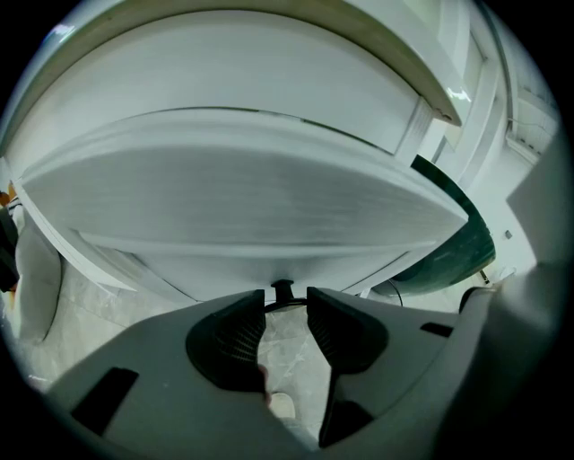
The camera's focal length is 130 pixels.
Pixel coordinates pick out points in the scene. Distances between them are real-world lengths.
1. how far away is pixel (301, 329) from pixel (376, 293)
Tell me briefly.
Just about 485 mm.
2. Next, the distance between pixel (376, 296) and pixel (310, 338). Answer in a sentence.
It comes to 453 mm.
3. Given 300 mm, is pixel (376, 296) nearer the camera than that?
no
